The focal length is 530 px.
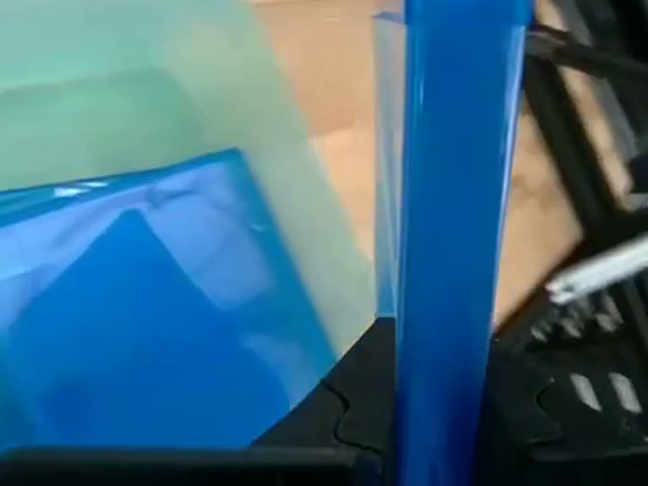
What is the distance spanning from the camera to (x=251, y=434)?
250 millimetres

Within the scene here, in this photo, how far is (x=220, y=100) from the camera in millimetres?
318

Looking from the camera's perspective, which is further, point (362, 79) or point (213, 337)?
point (362, 79)

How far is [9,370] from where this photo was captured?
0.20 metres

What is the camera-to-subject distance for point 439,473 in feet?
0.23

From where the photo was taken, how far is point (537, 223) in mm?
516

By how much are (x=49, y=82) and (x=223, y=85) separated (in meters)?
0.10

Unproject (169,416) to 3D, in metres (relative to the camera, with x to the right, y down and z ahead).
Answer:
(-0.067, 0.075, 0.231)

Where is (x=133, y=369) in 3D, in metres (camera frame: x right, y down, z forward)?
(-0.081, 0.054, 0.229)

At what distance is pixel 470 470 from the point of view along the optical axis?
0.07 m

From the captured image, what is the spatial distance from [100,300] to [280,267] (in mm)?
95

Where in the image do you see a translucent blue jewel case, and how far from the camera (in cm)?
(449,192), 6.0 cm

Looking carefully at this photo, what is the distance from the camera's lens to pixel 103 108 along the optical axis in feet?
0.89

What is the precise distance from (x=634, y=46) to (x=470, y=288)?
89.0cm

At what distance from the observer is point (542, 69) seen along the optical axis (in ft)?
1.80

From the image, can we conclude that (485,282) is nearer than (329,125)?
Yes

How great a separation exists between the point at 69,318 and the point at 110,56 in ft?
0.47

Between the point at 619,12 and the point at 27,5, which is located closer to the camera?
the point at 27,5
